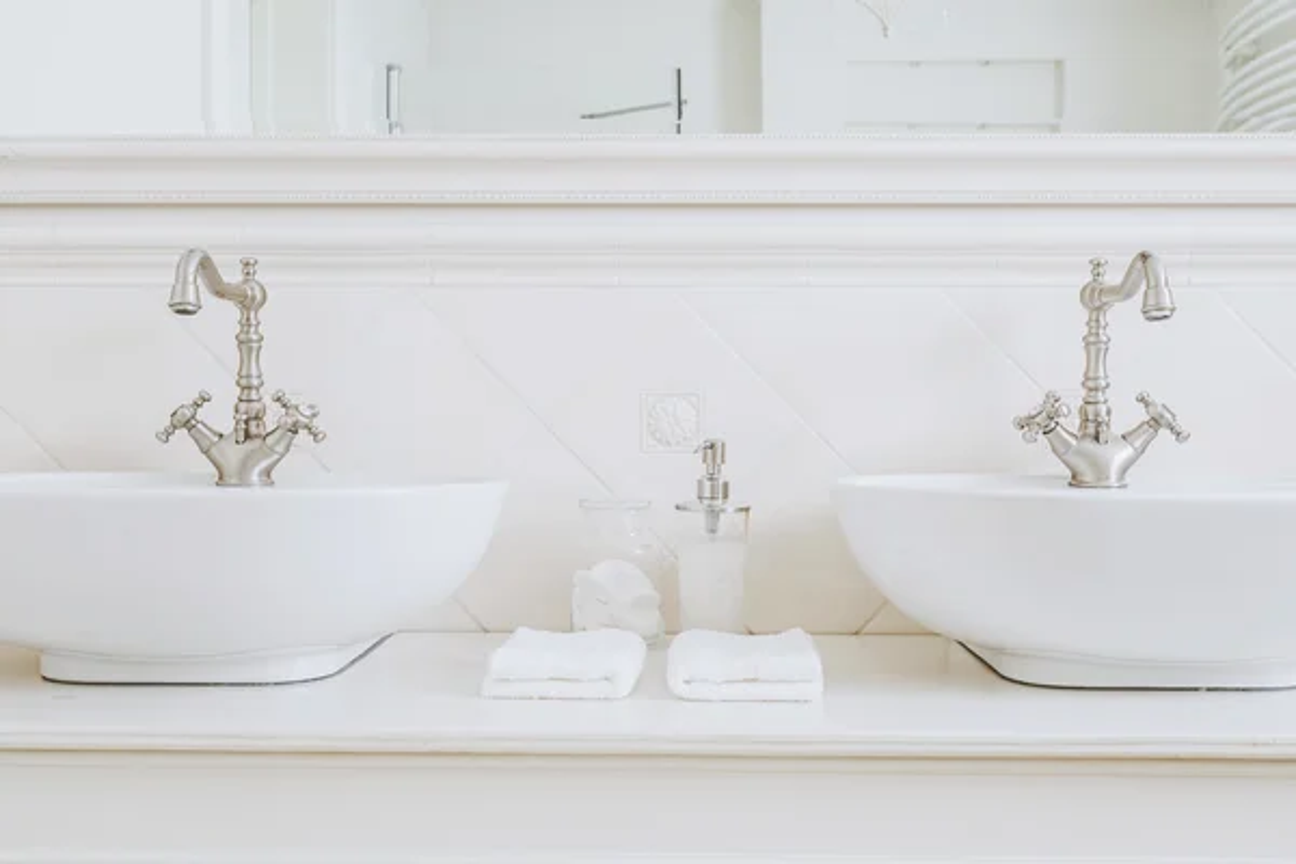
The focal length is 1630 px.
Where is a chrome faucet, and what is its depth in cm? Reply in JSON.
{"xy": [1096, 407], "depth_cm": 162.9}
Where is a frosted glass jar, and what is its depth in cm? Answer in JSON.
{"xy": [610, 567], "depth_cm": 163.2}
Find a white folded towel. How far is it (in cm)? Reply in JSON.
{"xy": [564, 666], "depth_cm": 139.4}
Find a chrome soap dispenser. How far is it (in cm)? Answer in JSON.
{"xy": [713, 549], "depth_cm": 163.4}
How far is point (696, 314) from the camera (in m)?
1.759
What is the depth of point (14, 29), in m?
1.816
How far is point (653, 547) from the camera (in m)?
1.707
